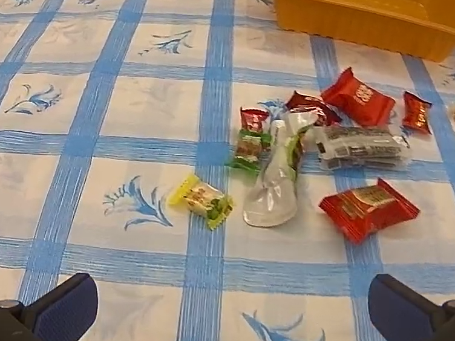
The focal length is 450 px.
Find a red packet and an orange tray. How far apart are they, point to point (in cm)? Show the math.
Red packet: at (351, 96), depth ≈ 41.9 cm
Orange tray: at (381, 11), depth ≈ 46.2 cm
Gap across the image ≈ 11.7 cm
Depth gap = 46.2 − 41.9 = 4.3 cm
Total distance = √(gap across the image² + depth gap²) = √(11.7² + 4.3²) = 12.5 cm
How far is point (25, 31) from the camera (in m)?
0.503
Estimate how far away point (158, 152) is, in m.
0.387
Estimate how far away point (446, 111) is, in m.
0.459
